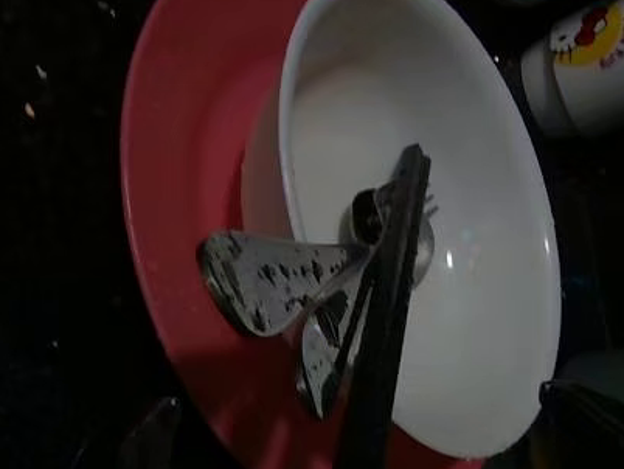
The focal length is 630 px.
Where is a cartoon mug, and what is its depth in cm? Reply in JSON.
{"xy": [603, 59], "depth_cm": 39.2}
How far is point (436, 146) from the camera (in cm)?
24.9
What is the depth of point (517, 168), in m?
0.248
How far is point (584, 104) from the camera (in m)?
0.408
